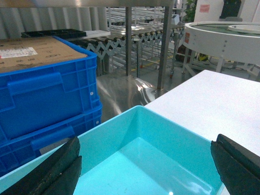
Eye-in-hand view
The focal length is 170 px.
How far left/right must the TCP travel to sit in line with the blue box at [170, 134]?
Right: 8cm.

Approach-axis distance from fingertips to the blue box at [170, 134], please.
20cm.

